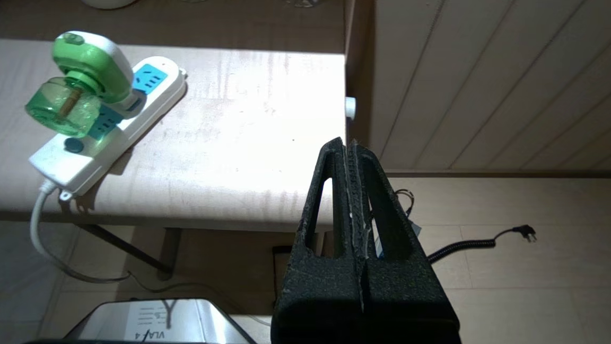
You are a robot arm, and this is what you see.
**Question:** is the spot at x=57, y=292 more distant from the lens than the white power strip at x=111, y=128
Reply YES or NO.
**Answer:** YES

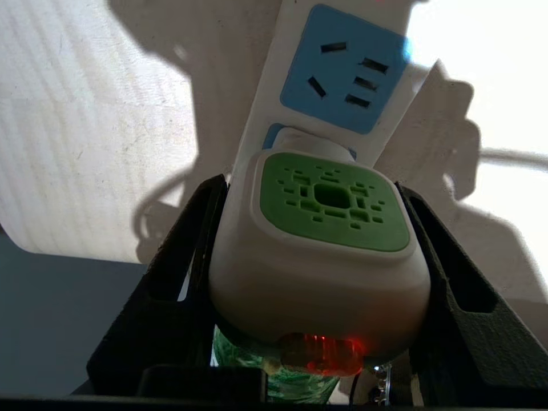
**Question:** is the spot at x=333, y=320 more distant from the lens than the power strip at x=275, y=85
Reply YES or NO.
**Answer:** NO

